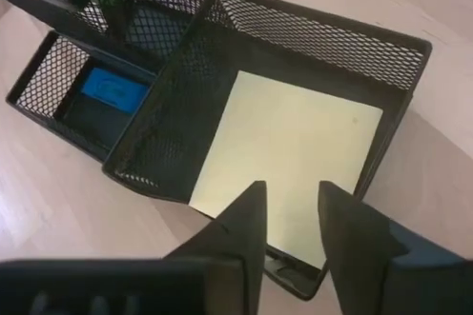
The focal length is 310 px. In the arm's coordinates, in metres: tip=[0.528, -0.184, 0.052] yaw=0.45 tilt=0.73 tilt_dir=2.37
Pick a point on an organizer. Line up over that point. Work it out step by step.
Organizer: at (262, 36)
Going straight down, the gripper lands at: (313, 208)
Error right in the picture ≈ -0.024 m
Error up in the picture ≈ 0.096 m
Picture right, in the arm's axes = (cos(yaw), sin(yaw)) = (cos(0.45), sin(0.45)) = (0.900, 0.435)
Picture up, in the arm's axes = (-sin(yaw), cos(yaw)) = (-0.435, 0.900)
Move = error right · picture right + error up · picture up = -0.024 · (0.900, 0.435) + 0.096 · (-0.435, 0.900) = (-0.063, 0.076) m
Target = tip + move = (0.528, -0.184) + (-0.063, 0.076) = (0.465, -0.108) m
Distance to move = √((-0.063)² + 0.076²) = 0.099 m
Already lined up (within 0.02 m)? 0.099 ≥ 0.02, so no
